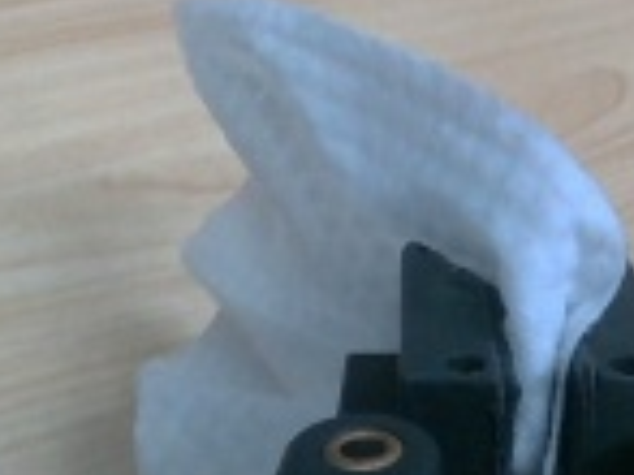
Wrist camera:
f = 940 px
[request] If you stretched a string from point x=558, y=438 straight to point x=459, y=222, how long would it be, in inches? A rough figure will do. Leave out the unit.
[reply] 1
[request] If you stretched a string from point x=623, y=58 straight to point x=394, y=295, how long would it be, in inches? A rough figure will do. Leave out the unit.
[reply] 7
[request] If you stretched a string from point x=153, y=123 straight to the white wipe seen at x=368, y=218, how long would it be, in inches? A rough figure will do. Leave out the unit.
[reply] 4
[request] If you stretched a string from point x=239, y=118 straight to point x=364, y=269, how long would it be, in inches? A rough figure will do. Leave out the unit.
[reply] 1
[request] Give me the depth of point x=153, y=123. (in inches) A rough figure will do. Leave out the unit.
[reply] 8
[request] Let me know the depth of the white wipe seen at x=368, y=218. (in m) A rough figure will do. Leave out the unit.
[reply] 0.10
